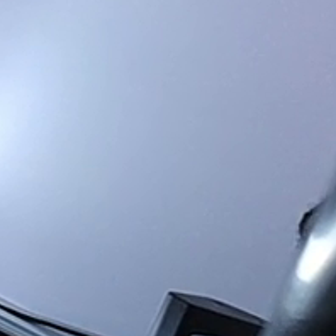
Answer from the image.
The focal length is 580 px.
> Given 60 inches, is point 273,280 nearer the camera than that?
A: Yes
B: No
A: Yes
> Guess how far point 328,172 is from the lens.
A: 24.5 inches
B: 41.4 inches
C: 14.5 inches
A: 24.5 inches
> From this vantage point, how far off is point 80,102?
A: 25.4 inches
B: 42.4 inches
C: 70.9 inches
A: 25.4 inches
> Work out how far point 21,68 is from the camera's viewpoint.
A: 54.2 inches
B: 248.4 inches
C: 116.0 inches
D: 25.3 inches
D: 25.3 inches
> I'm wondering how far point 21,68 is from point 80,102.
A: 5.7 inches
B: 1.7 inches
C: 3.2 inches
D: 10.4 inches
C: 3.2 inches
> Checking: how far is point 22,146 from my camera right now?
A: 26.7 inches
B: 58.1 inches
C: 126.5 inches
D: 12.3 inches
A: 26.7 inches
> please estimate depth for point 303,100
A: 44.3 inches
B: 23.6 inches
B: 23.6 inches
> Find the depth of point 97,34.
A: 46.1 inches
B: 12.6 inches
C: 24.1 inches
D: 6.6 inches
C: 24.1 inches
